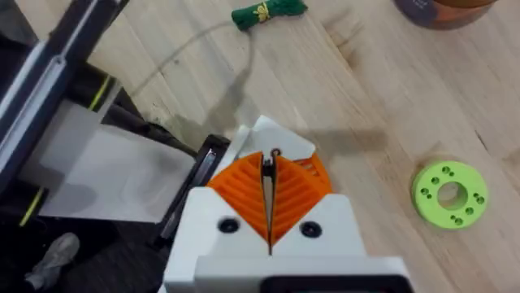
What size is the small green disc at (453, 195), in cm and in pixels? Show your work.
Real size ≈ 9.2 cm
Opposite edges: (413, 195), (487, 195)
Size in pixels = 487 - 413 = 74 px
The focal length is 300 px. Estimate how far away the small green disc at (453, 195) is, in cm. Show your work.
Depth = focal length × real size / size in pixels = 300 × 9.2 / 74 = 37.3 cm
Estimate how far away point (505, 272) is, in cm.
40.5
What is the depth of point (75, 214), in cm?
17.4
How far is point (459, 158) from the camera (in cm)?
40.2
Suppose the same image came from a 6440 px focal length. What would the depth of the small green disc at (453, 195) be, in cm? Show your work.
Depth = focal length × real size / size in pixels = 6440 × 9.2 / 74 = 800.6 cm
